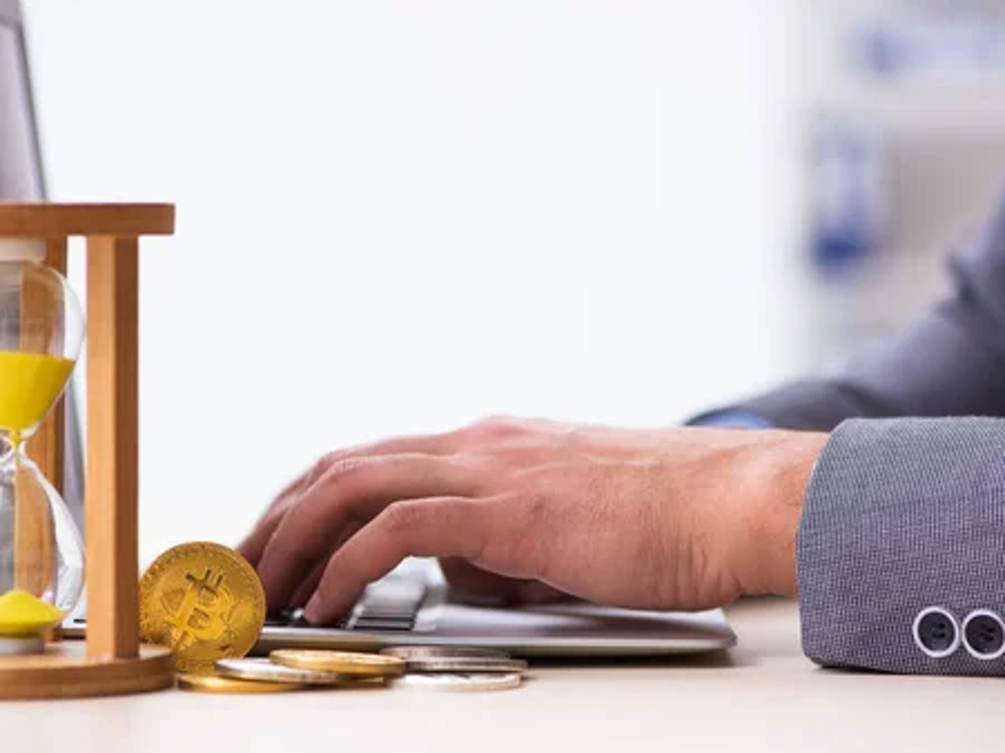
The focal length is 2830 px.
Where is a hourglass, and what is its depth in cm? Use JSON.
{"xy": [18, 489], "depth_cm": 85.7}
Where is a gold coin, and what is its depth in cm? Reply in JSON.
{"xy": [339, 662], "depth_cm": 86.5}
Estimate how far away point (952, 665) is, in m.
0.910
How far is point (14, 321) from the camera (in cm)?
83.9
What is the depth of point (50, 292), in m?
0.843
